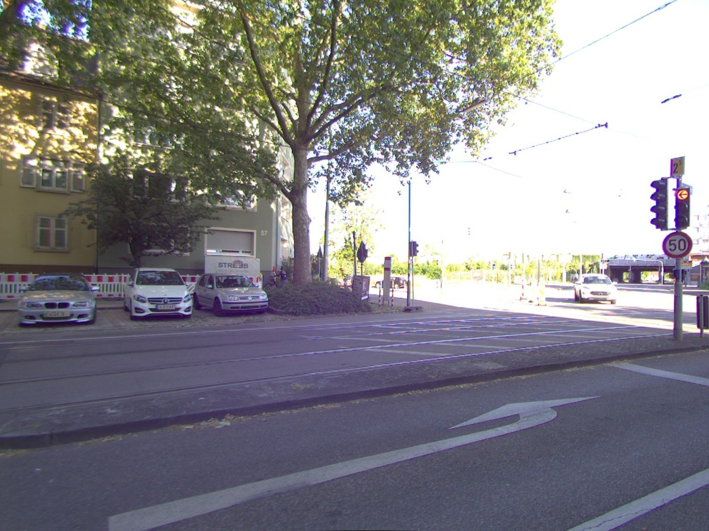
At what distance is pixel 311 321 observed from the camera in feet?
40.6

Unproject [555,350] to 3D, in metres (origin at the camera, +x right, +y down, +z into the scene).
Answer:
(3.44, 1.40, 7.33)

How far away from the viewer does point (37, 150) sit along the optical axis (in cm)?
2277

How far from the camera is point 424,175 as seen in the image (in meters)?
25.8

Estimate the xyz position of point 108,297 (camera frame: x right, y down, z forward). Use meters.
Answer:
(-10.01, 1.25, 18.20)

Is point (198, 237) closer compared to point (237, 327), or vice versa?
point (237, 327)

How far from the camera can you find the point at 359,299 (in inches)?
680

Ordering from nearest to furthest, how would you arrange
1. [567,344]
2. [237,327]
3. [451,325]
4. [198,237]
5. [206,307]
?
[567,344] < [237,327] < [451,325] < [206,307] < [198,237]

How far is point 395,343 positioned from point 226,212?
21.2 m

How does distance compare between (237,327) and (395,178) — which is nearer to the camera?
(237,327)

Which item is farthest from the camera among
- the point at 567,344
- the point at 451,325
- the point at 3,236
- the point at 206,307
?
the point at 3,236

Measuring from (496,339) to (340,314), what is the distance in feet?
21.7

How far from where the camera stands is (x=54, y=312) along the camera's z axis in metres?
11.9

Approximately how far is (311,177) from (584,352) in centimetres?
1369

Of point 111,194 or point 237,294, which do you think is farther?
point 111,194

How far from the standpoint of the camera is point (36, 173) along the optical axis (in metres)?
22.8

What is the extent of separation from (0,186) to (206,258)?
1003cm

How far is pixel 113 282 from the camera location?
1906 centimetres

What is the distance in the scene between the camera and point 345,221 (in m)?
64.9

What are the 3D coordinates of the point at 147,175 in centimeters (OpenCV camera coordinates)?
(-997, -417, 2155)

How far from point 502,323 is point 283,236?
24800mm

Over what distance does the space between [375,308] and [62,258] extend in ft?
56.5

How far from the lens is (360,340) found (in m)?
8.78
